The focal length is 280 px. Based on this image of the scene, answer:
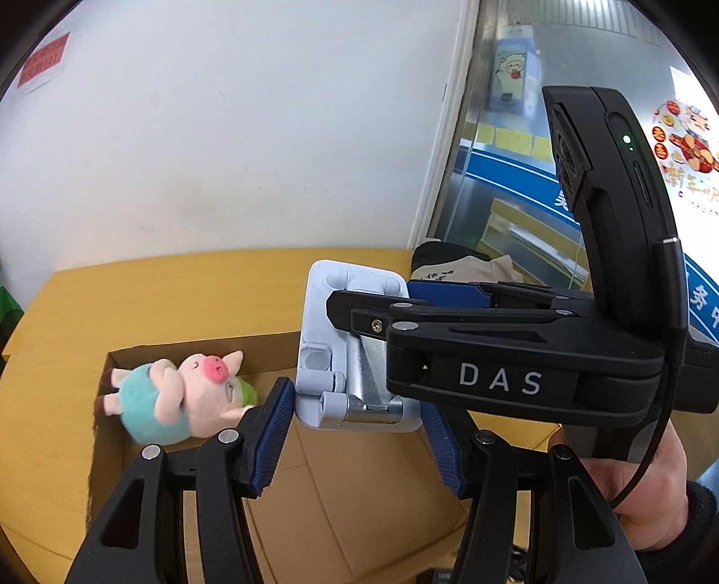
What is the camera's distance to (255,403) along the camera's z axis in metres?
0.331

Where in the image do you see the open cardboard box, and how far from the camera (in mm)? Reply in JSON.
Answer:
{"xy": [342, 503], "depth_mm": 274}

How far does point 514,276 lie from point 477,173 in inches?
20.14

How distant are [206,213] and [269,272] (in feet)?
0.871

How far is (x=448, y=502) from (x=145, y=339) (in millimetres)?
575

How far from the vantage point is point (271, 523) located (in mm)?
234

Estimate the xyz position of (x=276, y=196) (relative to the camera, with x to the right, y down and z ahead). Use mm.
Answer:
(-229, -330, 733)

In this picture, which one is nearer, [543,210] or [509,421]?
[509,421]

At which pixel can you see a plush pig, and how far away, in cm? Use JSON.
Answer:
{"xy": [180, 402], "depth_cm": 24.4}

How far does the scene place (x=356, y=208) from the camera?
2.821 feet

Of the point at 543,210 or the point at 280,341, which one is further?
the point at 543,210

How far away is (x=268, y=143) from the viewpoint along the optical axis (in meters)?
0.626

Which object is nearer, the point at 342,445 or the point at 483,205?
the point at 342,445

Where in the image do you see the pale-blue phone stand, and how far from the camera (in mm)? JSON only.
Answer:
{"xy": [355, 355], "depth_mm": 127}

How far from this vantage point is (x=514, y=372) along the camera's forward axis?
0.061 meters

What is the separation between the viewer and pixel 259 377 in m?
0.410

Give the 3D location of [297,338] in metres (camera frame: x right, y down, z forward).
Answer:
(-0.087, 0.042, 0.406)

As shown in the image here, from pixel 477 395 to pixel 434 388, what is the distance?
0.038 feet

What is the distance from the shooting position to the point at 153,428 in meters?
0.228

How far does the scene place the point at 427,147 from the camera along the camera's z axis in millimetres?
813
